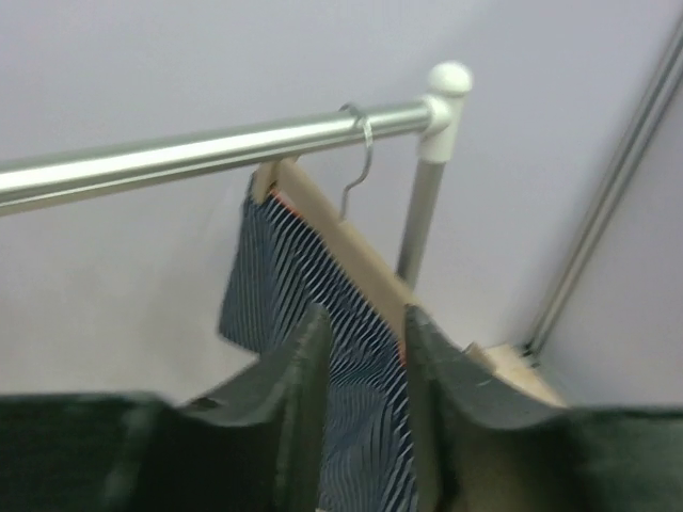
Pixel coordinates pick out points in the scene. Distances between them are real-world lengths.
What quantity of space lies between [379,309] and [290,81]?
293mm

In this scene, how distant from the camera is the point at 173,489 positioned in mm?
40

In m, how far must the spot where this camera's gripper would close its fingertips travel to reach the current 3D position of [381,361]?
0.135

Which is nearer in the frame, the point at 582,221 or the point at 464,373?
the point at 464,373

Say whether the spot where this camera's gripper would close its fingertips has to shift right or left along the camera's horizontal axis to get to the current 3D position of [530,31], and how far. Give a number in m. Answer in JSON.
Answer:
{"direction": "right", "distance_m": 0.218}

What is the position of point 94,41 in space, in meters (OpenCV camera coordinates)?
(-0.204, -0.178, 0.389)

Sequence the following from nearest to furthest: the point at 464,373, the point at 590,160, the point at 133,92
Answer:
the point at 464,373 → the point at 133,92 → the point at 590,160

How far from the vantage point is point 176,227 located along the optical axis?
1.675ft

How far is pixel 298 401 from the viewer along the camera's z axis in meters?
0.082

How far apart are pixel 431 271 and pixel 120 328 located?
436mm

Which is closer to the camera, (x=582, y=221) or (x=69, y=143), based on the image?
(x=69, y=143)

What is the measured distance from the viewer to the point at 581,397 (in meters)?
0.866

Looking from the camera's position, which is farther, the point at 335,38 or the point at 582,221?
the point at 582,221

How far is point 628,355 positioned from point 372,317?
692mm

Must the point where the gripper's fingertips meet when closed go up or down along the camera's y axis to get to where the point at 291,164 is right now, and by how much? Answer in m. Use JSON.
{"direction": "up", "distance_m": 0.088}

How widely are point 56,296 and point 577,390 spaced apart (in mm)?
877

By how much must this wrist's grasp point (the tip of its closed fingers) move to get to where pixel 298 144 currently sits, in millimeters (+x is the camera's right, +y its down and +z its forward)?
(-31, -78, 96)

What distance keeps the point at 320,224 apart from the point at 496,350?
0.698 meters

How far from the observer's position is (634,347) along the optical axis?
75.2cm

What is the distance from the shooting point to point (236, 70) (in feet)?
1.454

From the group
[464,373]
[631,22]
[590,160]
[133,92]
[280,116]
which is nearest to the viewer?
[464,373]

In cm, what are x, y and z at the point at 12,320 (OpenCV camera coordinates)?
(-34.7, 6.8, 50.2)

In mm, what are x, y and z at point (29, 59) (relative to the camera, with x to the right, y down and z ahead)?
(-250, -158, 380)

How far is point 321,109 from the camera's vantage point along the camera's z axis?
49.7 cm

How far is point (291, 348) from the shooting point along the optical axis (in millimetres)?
105

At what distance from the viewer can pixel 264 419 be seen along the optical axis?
65 mm

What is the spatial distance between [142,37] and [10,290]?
289mm
